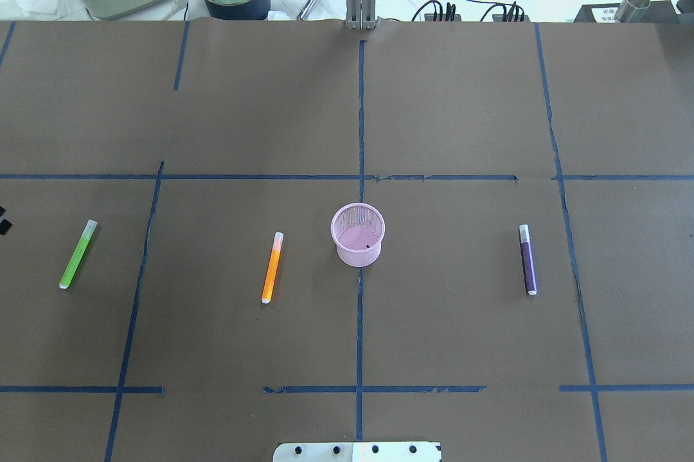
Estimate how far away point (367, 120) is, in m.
0.944
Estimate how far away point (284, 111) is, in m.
0.949
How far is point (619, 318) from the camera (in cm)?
80.1
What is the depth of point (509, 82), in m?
0.982
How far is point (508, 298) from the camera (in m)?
0.816
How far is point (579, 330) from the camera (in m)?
0.793
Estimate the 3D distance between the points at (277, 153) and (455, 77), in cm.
42.1
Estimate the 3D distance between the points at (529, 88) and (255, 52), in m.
0.610
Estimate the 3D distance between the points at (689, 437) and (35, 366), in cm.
109.4
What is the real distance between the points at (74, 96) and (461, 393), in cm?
98.7
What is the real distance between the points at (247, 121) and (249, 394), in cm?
53.9
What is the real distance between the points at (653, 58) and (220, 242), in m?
1.022
